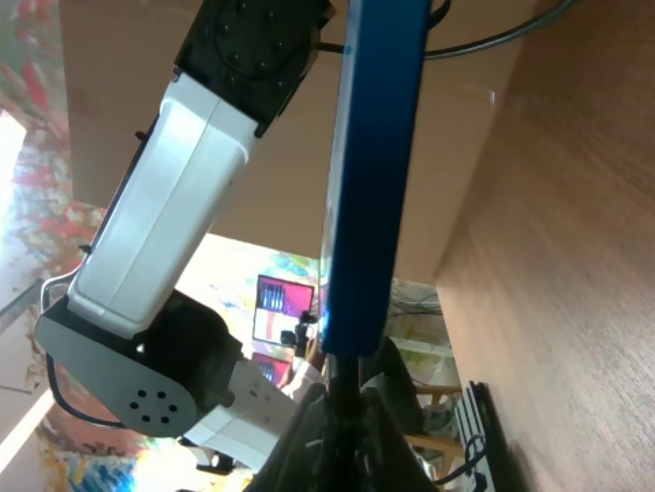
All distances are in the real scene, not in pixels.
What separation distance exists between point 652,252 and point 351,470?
0.375 meters

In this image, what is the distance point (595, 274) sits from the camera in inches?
15.98

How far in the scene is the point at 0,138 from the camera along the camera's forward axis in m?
2.296

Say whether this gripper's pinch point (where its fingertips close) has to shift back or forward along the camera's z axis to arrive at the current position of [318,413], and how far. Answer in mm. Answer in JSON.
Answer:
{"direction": "back", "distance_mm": 18}

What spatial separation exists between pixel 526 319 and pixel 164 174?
1.447ft

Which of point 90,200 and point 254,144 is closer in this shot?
point 254,144

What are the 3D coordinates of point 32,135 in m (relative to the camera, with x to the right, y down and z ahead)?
(-1.488, -0.555, 2.306)

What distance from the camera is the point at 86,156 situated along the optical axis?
836 mm

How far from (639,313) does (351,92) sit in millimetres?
392

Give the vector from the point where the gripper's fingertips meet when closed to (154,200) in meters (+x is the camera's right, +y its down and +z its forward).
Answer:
(-0.110, -0.063, 0.182)

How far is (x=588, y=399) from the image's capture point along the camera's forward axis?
0.381 meters

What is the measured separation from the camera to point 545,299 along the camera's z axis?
488 millimetres

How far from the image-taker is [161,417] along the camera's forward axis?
13.07 inches

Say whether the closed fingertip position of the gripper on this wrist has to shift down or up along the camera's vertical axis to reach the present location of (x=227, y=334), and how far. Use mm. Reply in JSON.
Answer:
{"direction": "down", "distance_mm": 41}

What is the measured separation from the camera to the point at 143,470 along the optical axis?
3700mm

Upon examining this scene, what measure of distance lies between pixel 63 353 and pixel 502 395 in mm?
473

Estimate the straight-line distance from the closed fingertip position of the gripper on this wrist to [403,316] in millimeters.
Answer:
2650

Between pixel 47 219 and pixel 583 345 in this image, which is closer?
pixel 583 345

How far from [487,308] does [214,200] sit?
48.7cm

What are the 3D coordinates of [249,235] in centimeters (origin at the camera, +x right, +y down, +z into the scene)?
(-15.9, -2.1, 92.2)

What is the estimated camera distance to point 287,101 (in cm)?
25.4

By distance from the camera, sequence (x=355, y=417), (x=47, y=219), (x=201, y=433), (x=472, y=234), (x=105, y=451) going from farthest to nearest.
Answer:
(x=105, y=451) > (x=47, y=219) > (x=472, y=234) > (x=201, y=433) > (x=355, y=417)

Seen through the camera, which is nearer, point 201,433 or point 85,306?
point 85,306

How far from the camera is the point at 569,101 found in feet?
1.699

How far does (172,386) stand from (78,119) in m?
0.671

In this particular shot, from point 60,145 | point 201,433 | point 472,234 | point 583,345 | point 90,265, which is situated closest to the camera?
point 90,265

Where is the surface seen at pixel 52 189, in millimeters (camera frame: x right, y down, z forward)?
(-1467, -303, 2441)
